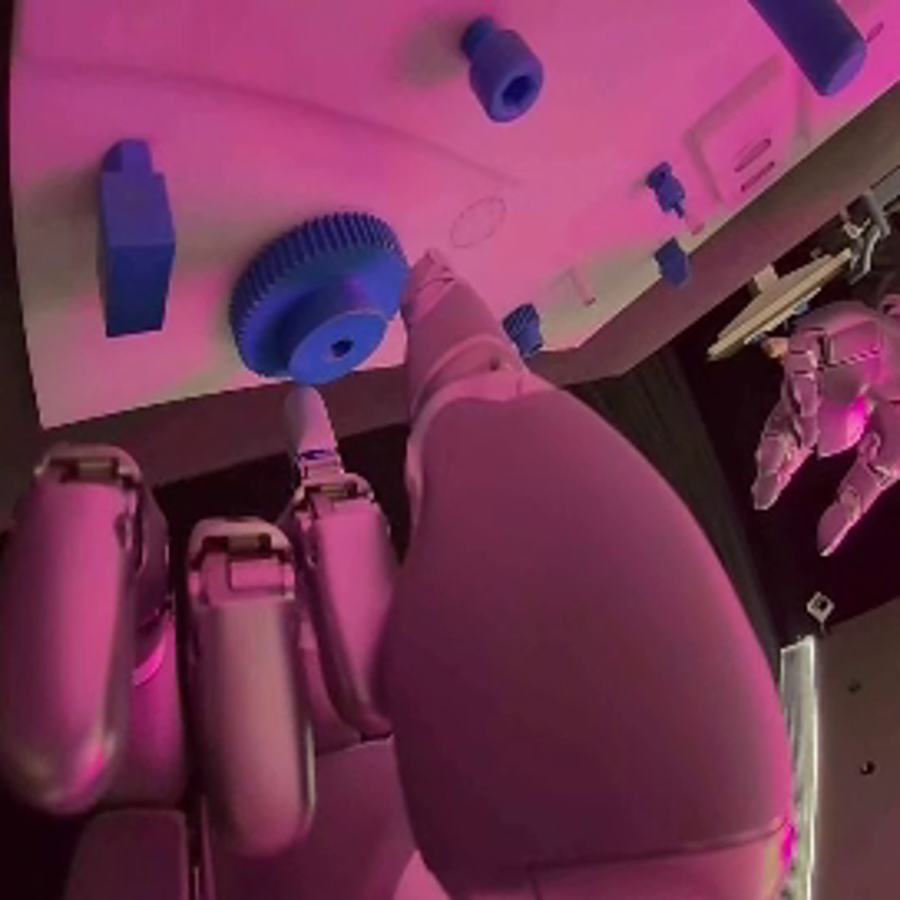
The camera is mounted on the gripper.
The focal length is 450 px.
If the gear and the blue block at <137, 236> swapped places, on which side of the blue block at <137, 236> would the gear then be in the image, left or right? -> Left
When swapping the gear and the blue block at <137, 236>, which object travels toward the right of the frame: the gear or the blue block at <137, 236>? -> The blue block
